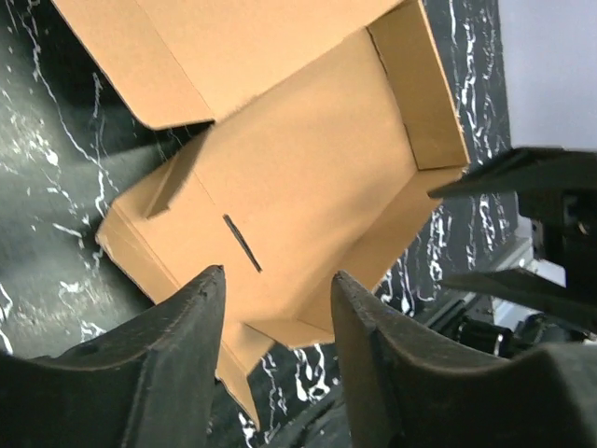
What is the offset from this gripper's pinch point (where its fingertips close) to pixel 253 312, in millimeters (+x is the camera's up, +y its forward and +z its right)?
(-56, 192, -30)

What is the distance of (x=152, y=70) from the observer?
20.8cm

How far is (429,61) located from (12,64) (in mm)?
353

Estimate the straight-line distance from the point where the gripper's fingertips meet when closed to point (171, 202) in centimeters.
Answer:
13.6

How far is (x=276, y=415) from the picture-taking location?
0.366 metres

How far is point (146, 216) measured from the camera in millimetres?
276

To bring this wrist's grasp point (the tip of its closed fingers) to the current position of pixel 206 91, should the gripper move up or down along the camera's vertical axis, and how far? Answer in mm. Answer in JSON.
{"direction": "up", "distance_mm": 98}

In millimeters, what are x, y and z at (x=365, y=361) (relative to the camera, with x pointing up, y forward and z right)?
(-28, 83, 14)

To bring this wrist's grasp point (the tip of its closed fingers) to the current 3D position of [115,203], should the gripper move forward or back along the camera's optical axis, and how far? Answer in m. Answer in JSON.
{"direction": "forward", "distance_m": 0.112}

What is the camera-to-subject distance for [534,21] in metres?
0.630

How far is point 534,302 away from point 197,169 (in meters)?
0.274

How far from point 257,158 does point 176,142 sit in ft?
0.236

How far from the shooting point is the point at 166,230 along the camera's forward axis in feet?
0.942

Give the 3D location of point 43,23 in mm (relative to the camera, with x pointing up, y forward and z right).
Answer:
(118, 230, -150)

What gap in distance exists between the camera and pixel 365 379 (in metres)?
0.083

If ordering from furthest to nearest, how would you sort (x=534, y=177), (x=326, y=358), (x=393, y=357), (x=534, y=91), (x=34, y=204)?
(x=534, y=91) → (x=326, y=358) → (x=534, y=177) → (x=34, y=204) → (x=393, y=357)

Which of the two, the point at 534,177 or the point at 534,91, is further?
the point at 534,91

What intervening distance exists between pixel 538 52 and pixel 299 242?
53.9 centimetres

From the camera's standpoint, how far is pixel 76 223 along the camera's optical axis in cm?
24.7

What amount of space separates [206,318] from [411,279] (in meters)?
0.431

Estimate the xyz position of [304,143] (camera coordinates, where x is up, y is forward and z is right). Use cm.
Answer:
(7.4, 37.0, 0.5)

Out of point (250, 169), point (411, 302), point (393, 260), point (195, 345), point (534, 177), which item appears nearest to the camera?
point (195, 345)

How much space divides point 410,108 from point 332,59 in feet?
0.382

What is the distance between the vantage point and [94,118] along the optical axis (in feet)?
0.825

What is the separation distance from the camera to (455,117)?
429 millimetres

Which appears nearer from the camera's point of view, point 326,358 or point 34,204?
point 34,204

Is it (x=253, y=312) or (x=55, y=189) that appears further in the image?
(x=253, y=312)
